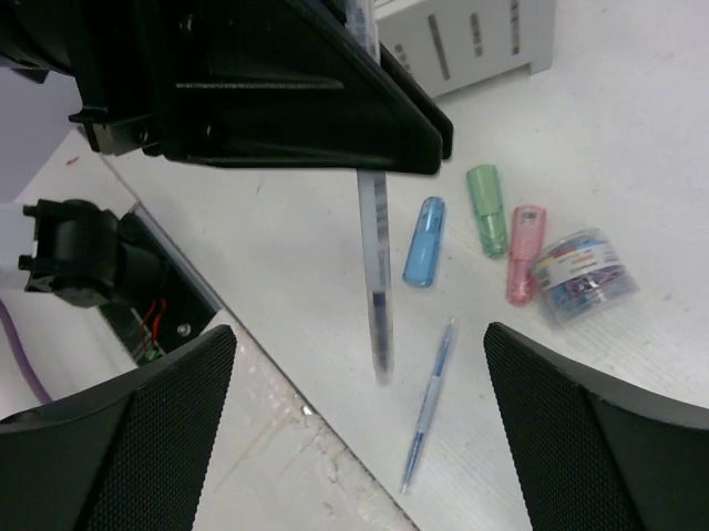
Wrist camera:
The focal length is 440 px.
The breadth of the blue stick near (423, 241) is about 2.6 cm.
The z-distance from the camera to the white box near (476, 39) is 35.6 cm.
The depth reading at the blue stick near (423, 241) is 39.2 cm.
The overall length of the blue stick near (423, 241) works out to 8.7 cm.
